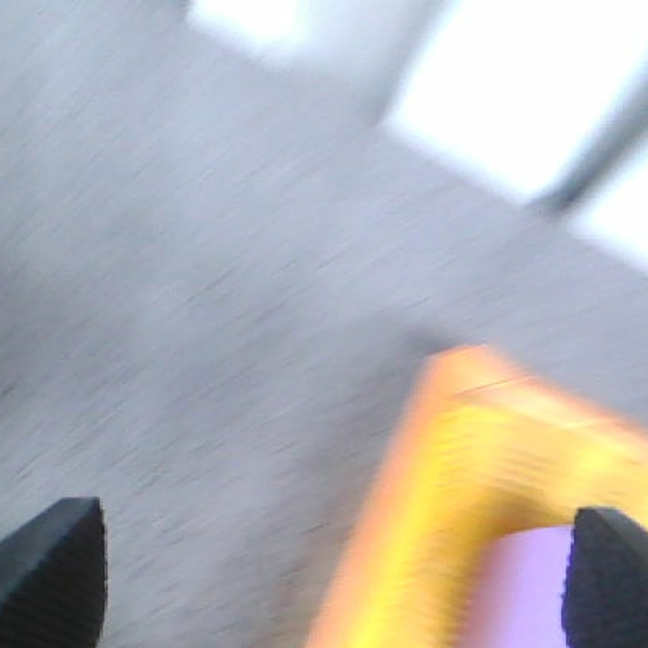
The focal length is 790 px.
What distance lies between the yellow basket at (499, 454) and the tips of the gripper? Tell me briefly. The yellow basket at (499, 454) lies roughly 24.3 cm from the fingertips.
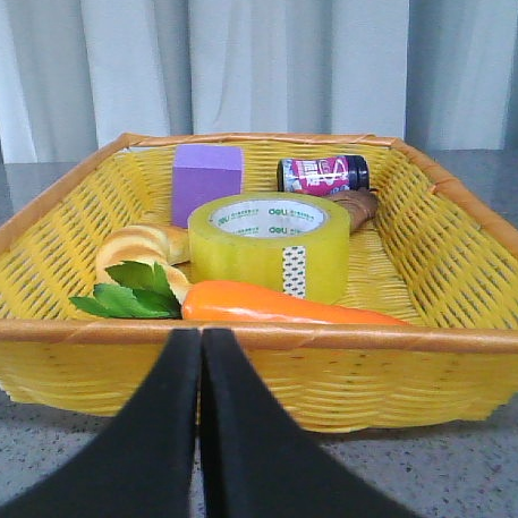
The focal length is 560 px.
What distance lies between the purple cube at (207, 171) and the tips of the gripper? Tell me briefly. The purple cube at (207, 171) lies roughly 36.0 cm from the fingertips.
